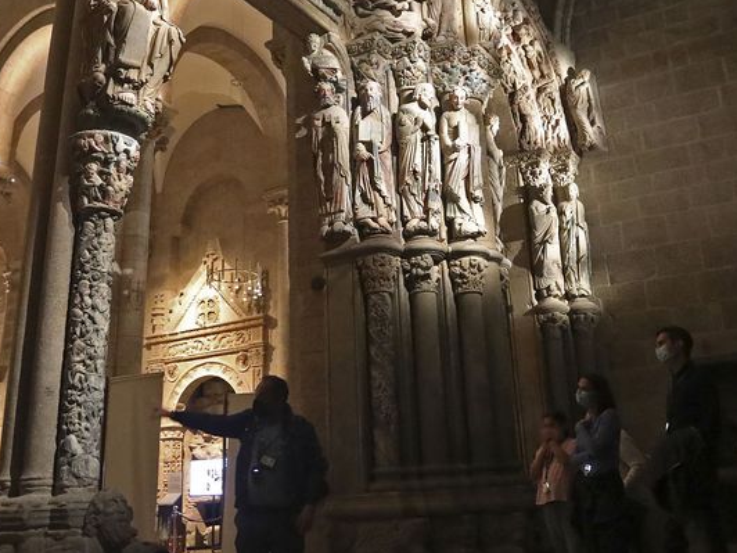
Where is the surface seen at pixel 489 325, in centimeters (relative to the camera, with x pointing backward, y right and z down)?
(-750, 110, 43)

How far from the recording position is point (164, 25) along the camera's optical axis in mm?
4733

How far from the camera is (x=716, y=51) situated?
465 inches

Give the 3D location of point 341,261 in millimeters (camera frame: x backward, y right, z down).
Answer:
(-7218, -242, -149)

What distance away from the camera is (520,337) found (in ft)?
36.1

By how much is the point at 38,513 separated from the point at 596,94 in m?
10.8

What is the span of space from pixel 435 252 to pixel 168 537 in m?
9.49

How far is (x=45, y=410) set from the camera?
402 cm

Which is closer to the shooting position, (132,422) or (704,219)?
(132,422)

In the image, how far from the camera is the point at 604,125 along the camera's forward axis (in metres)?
12.4

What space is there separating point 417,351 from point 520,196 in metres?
5.03

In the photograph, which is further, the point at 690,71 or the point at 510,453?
the point at 690,71

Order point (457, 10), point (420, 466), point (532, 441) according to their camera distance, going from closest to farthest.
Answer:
1. point (420, 466)
2. point (457, 10)
3. point (532, 441)

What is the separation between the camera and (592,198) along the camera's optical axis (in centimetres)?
1232

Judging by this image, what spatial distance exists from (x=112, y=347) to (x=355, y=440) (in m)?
8.00

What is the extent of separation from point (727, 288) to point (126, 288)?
9303 mm

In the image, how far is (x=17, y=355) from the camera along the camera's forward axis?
4194mm

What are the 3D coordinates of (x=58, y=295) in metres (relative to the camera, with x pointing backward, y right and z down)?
(-4.22, -1.61, 0.09)

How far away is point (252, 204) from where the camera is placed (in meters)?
18.2

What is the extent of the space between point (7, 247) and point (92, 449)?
17.3 meters

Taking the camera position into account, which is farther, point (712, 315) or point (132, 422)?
point (712, 315)

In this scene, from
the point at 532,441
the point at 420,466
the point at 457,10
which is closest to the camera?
the point at 420,466

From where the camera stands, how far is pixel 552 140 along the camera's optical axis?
11.4m
